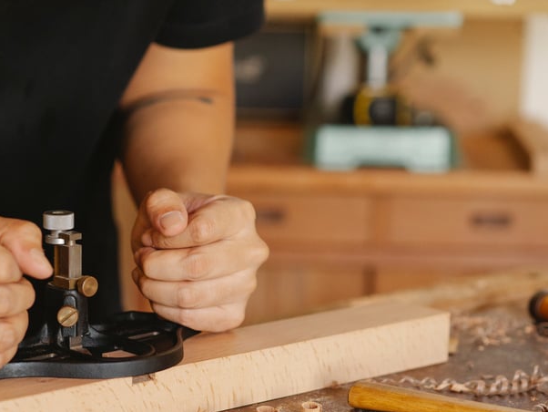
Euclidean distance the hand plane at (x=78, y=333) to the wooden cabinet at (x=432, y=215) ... 1.45 metres.
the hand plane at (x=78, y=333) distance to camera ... 1.26 metres.
